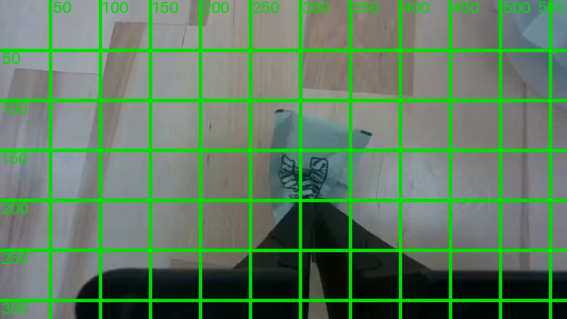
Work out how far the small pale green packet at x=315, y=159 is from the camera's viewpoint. 103 millimeters
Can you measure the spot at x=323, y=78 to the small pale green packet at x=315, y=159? 30 millimeters
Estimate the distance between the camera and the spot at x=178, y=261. 102 millimeters
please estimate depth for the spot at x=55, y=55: 116 millimeters
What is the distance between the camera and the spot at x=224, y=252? 101 millimeters
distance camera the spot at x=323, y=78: 106 millimeters
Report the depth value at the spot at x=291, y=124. 105 millimeters
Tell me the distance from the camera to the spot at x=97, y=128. 110 millimeters
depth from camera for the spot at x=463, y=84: 102 millimeters
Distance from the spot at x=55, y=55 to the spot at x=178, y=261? 98 millimeters
